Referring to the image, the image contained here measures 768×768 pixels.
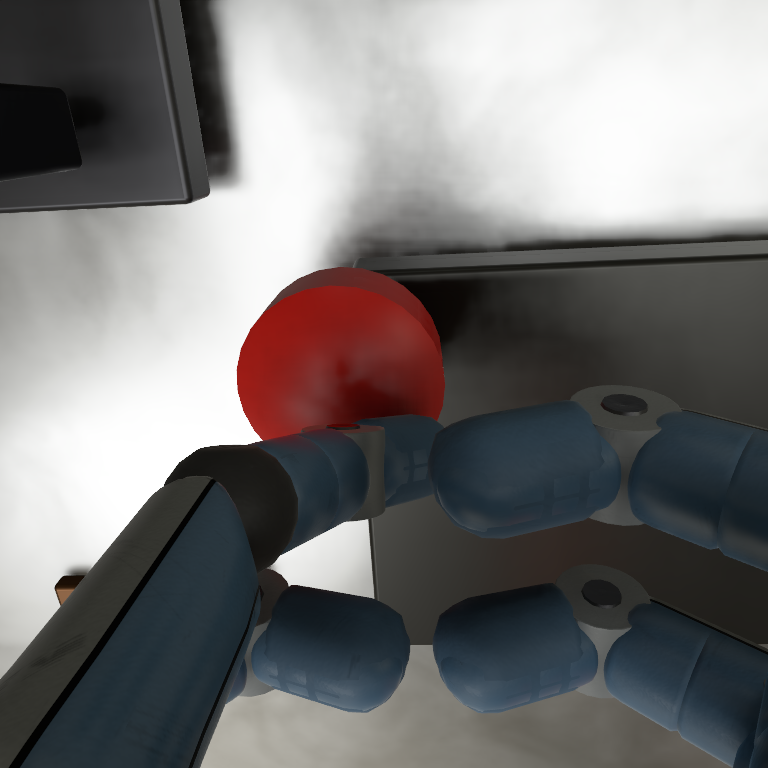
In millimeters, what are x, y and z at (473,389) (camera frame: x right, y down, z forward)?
(26, 2, 179)

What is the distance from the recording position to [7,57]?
0.15m

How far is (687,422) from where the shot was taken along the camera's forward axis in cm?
8.4

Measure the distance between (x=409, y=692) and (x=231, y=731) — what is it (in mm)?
91

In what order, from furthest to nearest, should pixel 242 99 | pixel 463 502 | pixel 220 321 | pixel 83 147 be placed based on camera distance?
1. pixel 220 321
2. pixel 242 99
3. pixel 83 147
4. pixel 463 502

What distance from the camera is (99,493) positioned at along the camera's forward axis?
0.24m

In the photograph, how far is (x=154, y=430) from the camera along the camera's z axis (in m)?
0.23

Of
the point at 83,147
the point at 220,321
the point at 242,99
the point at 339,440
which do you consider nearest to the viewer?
the point at 339,440

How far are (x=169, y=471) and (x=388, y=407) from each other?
0.13 meters

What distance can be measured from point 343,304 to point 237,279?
0.08m

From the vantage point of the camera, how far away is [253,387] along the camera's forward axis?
141 millimetres

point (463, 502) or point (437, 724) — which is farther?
point (437, 724)

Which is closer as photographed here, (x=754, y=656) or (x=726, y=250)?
(x=754, y=656)

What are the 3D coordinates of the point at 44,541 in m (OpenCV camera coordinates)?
(-0.140, 0.065, 0.249)

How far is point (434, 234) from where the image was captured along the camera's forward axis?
0.19 meters

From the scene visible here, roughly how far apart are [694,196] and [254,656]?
0.17m

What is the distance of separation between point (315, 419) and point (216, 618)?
79 millimetres

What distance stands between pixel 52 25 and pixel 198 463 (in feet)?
0.42

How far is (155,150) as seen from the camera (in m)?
0.16

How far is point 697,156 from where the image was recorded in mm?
178

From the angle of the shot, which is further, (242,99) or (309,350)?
(242,99)

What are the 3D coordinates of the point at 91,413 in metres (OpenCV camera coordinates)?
(-0.108, 0.011, 0.223)

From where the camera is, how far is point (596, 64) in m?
0.17
